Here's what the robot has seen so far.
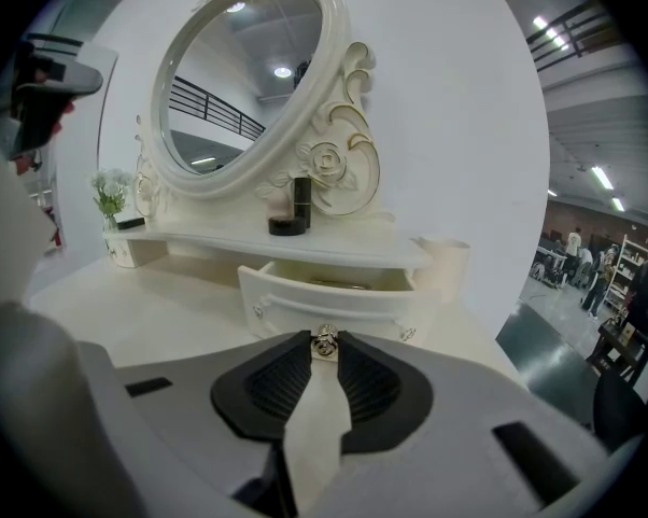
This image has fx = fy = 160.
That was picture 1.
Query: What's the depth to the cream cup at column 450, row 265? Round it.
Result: 17 cm.
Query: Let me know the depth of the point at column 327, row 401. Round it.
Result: 10 cm.
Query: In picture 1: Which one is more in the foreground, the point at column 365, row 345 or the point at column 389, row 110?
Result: The point at column 365, row 345.
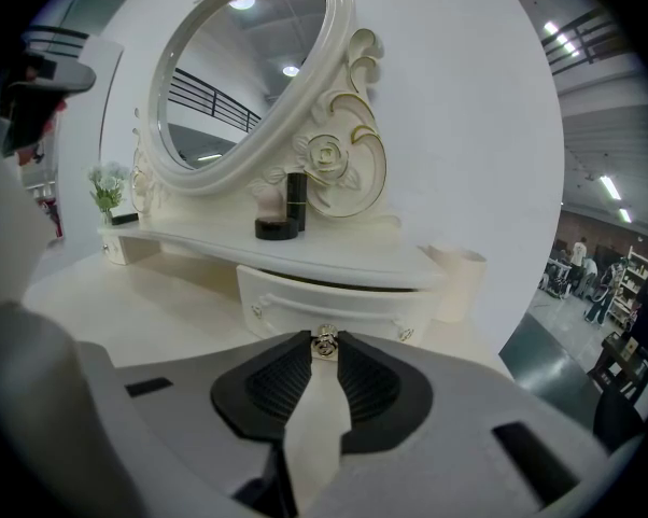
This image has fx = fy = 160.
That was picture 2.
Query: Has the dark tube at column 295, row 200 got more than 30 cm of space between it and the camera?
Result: No.
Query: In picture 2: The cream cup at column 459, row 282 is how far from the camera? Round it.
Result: 14 cm.
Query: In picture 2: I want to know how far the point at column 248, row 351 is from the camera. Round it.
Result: 8 cm.
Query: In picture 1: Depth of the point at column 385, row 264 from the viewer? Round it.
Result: 14 cm.
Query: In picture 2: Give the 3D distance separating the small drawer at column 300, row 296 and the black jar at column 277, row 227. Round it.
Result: 8 cm.
